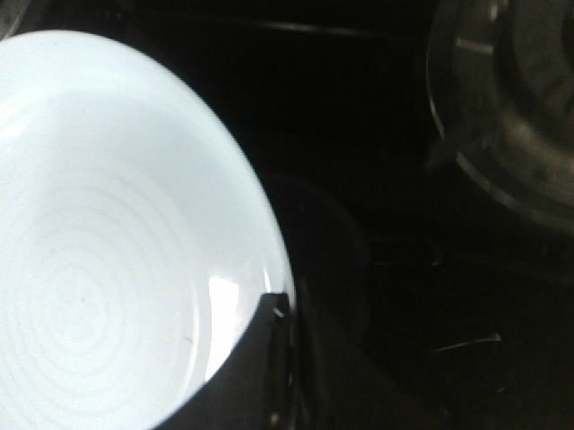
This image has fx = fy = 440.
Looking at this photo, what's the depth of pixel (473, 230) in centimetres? 22 centimeters
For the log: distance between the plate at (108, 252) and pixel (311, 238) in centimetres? 12 centimeters
